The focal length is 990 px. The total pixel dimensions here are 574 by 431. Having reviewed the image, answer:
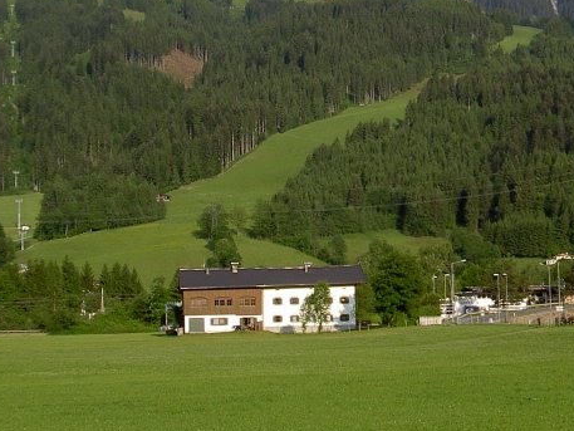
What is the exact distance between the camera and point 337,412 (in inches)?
1014

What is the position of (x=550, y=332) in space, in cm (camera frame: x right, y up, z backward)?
(1944, -869, -7169)

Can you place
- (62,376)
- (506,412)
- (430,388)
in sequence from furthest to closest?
(62,376) → (430,388) → (506,412)

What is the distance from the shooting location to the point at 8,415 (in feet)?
95.7

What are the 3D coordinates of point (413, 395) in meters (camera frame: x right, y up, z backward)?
(3.79, -5.38, -29.47)

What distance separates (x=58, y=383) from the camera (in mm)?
40768

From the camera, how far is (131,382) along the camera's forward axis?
1598 inches

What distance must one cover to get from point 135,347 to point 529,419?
201 ft

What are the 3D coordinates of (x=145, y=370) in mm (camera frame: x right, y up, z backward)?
(-6689, -7436, -49142)

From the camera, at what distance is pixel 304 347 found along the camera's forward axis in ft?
234

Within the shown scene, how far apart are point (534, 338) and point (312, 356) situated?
15.5 metres

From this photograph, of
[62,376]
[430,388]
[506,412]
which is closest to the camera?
[506,412]

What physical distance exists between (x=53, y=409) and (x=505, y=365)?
18862 mm

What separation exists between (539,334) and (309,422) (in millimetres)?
47819

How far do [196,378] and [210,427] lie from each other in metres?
17.8

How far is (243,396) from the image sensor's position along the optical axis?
32024 millimetres

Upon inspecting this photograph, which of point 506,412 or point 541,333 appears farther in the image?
point 541,333

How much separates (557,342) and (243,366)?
19225mm

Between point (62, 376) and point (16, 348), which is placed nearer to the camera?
point (62, 376)

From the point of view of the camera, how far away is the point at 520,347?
54.1 m

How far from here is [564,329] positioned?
74945mm

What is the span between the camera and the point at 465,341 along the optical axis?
67.6m
